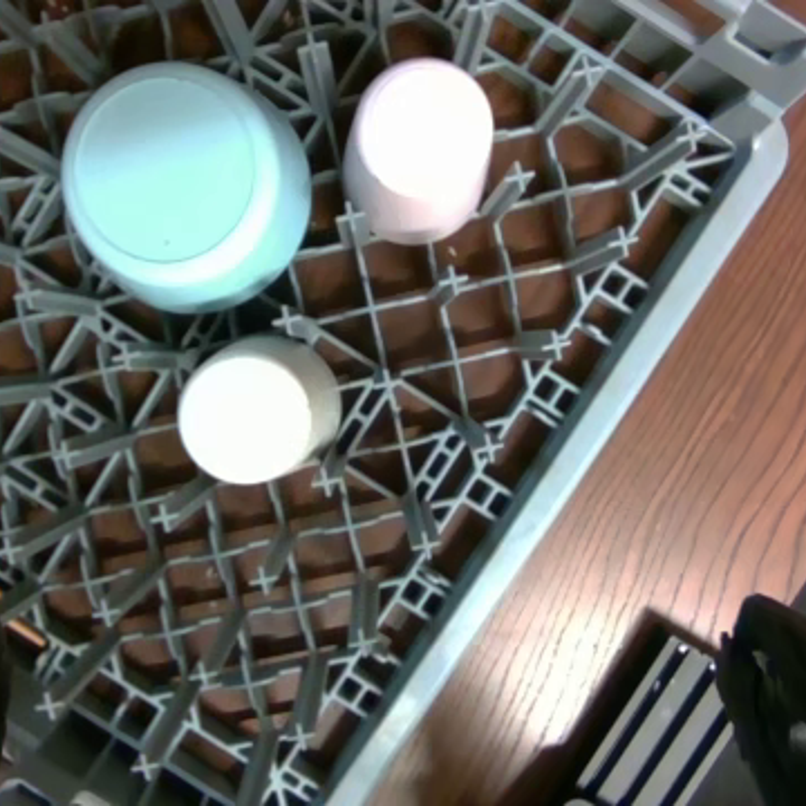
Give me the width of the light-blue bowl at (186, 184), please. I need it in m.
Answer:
about 0.113 m
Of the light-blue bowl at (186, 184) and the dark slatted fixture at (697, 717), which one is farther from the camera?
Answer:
the dark slatted fixture
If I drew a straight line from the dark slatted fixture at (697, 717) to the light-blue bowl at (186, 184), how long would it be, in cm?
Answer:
about 39.9 cm
